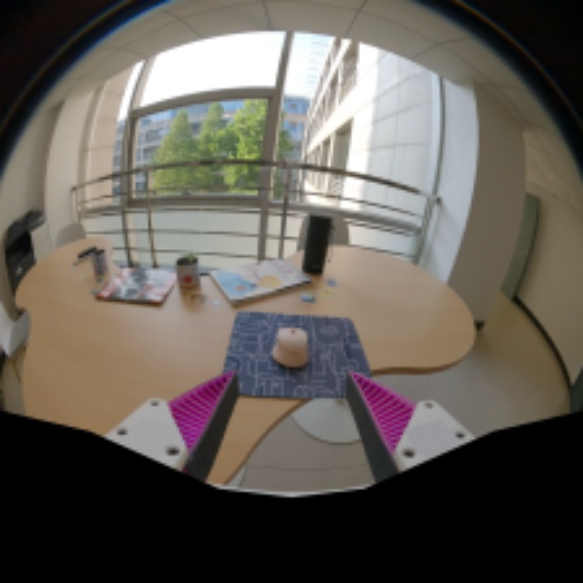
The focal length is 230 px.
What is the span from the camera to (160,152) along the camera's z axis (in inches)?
61.00

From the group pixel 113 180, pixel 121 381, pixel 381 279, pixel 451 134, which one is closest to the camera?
pixel 121 381

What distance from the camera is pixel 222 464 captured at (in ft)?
0.819

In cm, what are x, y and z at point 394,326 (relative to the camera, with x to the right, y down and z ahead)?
(28.8, 10.1, 59.1)

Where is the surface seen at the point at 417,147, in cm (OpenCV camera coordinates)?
(139.5, -159.3, 184.2)

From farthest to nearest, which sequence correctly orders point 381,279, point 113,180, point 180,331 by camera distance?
1. point 113,180
2. point 381,279
3. point 180,331

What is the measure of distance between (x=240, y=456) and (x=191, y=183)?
2059mm

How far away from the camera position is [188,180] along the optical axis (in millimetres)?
1710

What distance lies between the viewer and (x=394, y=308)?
2.217 ft

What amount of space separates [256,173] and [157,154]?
3.363ft

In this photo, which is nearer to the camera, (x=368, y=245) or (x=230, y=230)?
(x=230, y=230)

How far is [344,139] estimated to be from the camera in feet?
6.516

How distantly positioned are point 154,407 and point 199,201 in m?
2.098

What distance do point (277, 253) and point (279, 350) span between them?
1.684 meters

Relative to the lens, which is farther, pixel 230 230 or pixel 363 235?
pixel 363 235

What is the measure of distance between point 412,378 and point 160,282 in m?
1.580

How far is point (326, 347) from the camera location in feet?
1.633

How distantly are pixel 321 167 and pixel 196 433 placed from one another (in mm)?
1908

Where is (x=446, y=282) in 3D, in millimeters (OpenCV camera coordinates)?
(1304, -70, 1600)

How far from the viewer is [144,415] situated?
0.248ft

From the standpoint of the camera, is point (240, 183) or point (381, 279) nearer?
point (381, 279)

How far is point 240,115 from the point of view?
1436 mm

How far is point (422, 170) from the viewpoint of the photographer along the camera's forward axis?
1.826 metres
